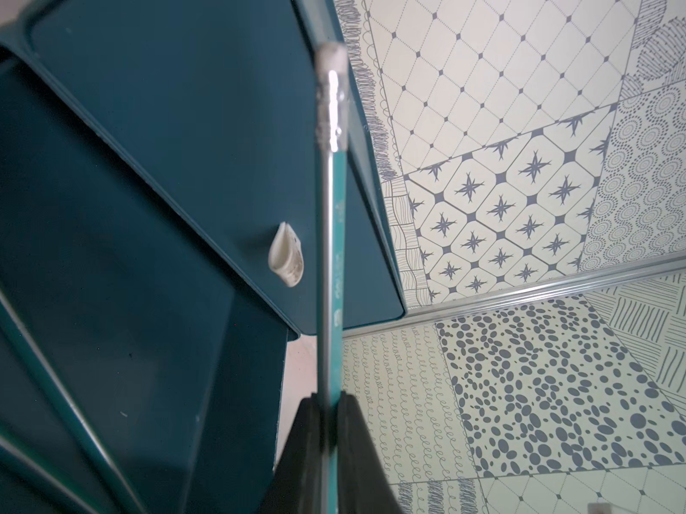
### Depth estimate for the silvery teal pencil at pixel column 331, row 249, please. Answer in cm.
7.3

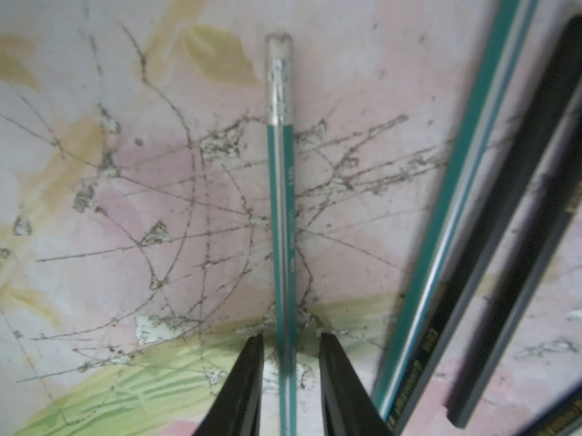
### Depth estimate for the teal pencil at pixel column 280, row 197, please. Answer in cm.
7.5

